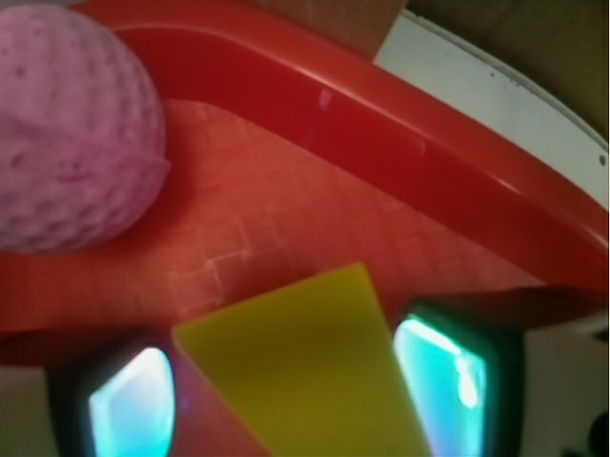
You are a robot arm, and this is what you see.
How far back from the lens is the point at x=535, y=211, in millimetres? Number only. 64
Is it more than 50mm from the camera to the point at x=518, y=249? Yep.
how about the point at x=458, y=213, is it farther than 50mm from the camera Yep.
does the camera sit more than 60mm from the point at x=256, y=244 Yep.
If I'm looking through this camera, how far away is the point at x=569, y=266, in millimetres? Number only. 72
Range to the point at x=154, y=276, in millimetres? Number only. 66
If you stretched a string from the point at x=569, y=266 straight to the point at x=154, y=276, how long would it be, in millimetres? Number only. 98
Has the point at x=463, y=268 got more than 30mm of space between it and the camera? Yep.
